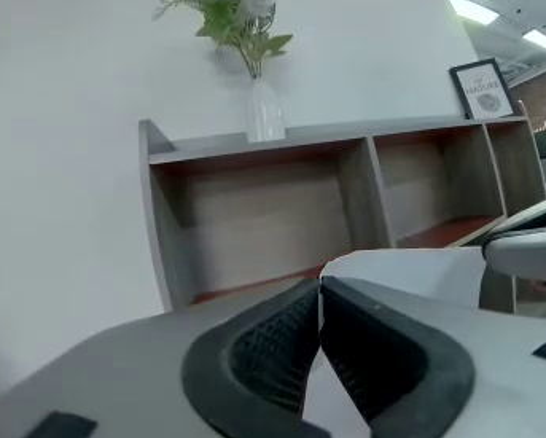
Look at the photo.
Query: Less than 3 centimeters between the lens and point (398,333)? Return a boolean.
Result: False
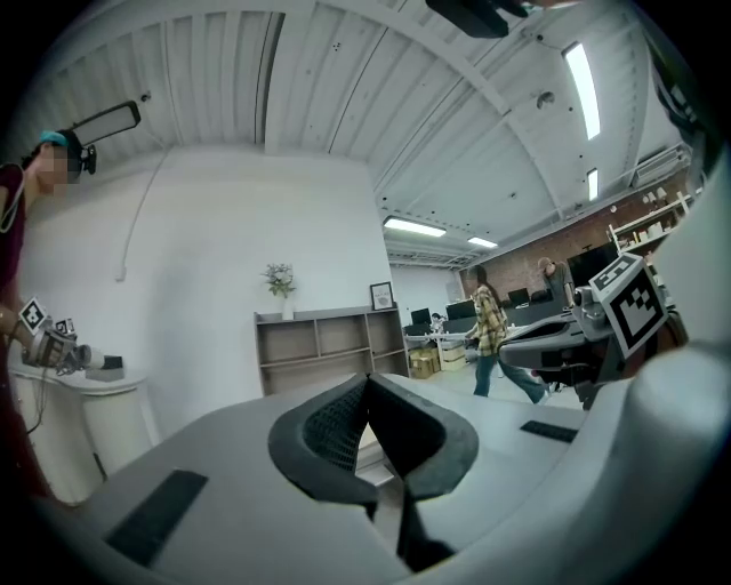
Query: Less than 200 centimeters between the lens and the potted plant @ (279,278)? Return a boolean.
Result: True
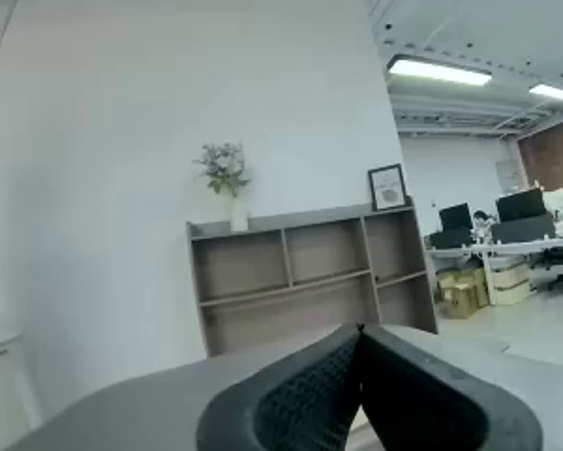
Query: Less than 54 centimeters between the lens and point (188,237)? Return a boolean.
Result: False
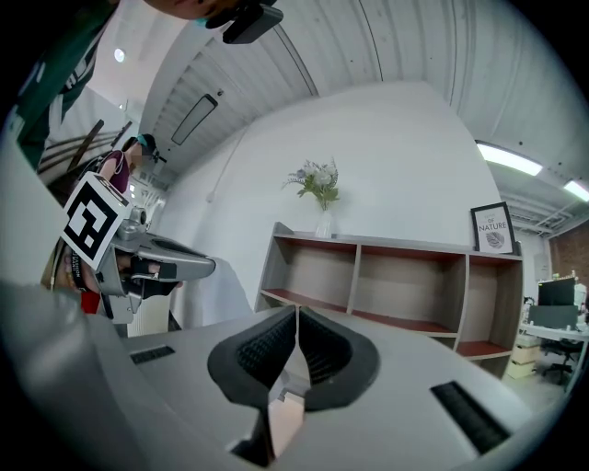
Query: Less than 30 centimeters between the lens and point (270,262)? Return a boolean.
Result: False
